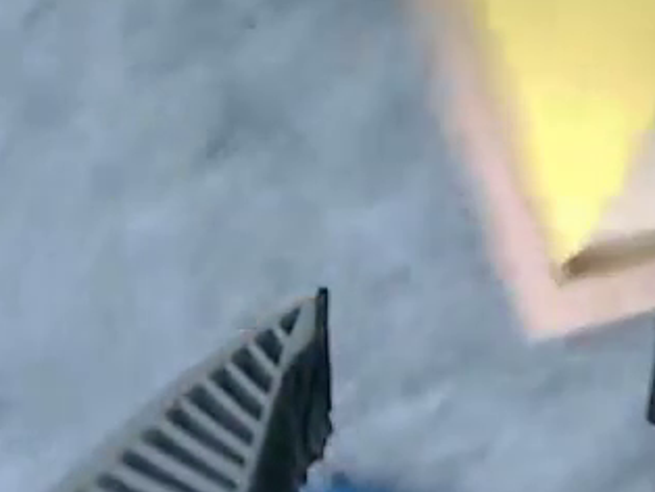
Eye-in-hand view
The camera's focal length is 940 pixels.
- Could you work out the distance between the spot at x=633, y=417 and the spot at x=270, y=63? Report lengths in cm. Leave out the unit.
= 9.7
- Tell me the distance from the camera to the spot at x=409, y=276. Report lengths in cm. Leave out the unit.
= 18.0
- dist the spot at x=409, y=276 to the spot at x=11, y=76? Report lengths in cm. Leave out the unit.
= 8.4
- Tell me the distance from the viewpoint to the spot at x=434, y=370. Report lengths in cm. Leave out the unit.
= 18.6
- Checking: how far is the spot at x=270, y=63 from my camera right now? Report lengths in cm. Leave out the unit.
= 17.3
